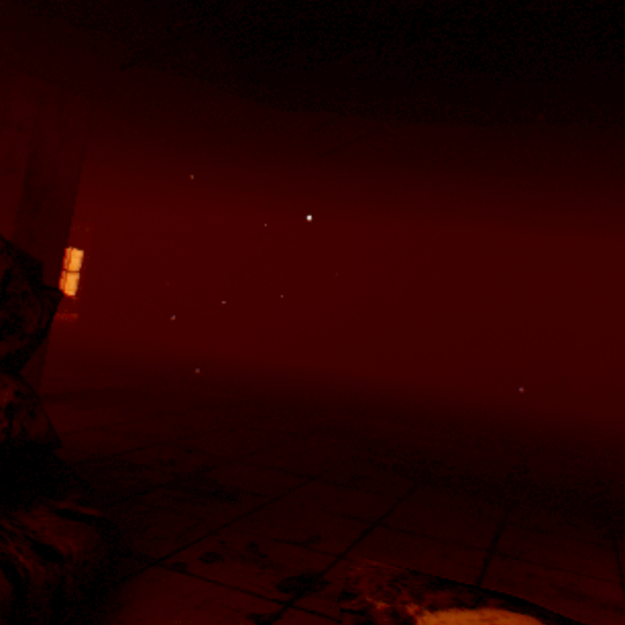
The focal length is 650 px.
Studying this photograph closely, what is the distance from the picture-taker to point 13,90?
5.12 metres

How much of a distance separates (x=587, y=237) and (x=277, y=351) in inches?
230

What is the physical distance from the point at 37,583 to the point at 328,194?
315 inches

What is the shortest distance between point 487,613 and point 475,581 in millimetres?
1920

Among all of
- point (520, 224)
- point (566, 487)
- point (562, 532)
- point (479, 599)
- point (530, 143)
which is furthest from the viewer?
point (520, 224)

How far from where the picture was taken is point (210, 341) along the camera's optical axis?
13173 mm

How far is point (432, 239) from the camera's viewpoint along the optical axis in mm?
11632

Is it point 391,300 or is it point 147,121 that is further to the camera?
point 391,300

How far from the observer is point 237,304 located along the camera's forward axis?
42.6ft

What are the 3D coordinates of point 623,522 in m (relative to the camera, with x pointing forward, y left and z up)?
(4.16, -1.83, -1.17)

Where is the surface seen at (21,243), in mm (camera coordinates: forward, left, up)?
(5076, 2277, 573)

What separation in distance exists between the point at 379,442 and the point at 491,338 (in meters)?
6.15

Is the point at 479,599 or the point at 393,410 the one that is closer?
the point at 479,599

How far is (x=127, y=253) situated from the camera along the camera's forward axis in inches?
551

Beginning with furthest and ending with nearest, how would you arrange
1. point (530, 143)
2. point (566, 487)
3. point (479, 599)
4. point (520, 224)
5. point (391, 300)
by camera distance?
point (391, 300)
point (520, 224)
point (530, 143)
point (566, 487)
point (479, 599)

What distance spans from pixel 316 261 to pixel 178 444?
8.04 meters

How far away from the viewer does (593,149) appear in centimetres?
521

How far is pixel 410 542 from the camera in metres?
3.30

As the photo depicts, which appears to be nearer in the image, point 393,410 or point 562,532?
point 562,532

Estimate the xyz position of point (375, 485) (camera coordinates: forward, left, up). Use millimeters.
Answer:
(4260, -382, -996)

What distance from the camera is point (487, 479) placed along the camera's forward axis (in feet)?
15.8

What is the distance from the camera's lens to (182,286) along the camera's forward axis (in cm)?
1346

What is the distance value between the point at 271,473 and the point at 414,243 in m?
8.12
